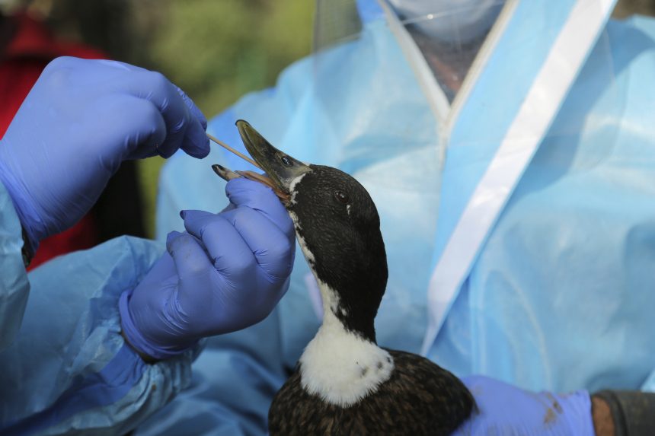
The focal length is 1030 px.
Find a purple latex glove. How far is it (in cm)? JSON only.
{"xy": [214, 273], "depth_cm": 69.2}
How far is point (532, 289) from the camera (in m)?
0.838
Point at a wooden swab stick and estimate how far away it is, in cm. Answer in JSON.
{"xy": [233, 151], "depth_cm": 71.1}
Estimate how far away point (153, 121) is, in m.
0.679
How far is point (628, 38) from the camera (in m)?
0.898
